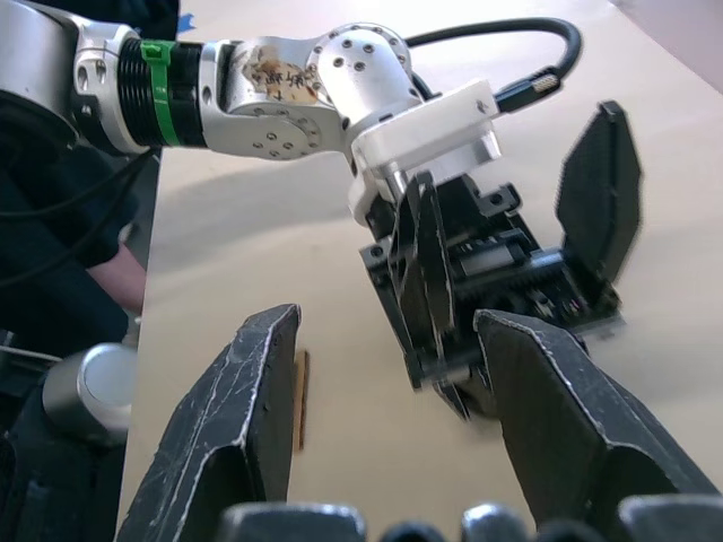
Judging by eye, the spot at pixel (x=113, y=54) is 22.9 cm from the camera.
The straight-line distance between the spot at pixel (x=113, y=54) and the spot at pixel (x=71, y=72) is 3.2 cm.
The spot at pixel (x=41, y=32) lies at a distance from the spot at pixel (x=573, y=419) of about 30.0 cm.
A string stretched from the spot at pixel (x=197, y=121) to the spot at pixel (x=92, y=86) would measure 5.6 cm.
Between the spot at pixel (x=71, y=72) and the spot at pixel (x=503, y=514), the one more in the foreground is the spot at pixel (x=503, y=514).
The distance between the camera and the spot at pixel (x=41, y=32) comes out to 23.0 cm.
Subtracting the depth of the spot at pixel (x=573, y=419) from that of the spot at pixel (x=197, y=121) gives 18.1 cm.
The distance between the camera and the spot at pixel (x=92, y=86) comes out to 23.3 cm.
